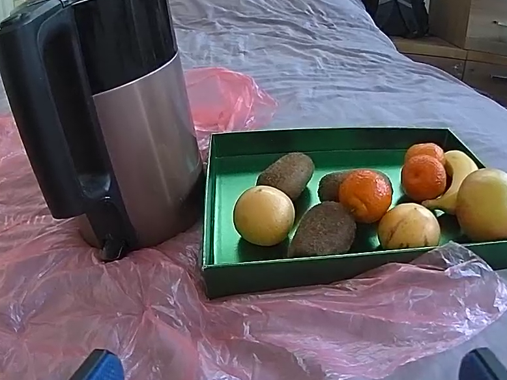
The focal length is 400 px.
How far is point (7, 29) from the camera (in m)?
0.16
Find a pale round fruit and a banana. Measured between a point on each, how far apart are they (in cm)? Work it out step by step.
Pale round fruit: pixel (264, 214), depth ≈ 32.2 cm
Banana: pixel (457, 164), depth ≈ 40.2 cm
Gap across the image ≈ 20.8 cm
Depth gap = 40.2 - 32.2 = 8.0 cm
Straight-line distance = sqrt(gap across the image^2 + depth gap^2) = sqrt(20.8^2 + 8.0^2) = 22.3 cm
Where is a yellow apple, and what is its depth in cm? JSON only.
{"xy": [492, 203], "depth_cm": 31.2}
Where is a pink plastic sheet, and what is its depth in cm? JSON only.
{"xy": [4, 323], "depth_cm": 25.0}
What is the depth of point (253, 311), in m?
0.26
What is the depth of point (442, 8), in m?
1.61
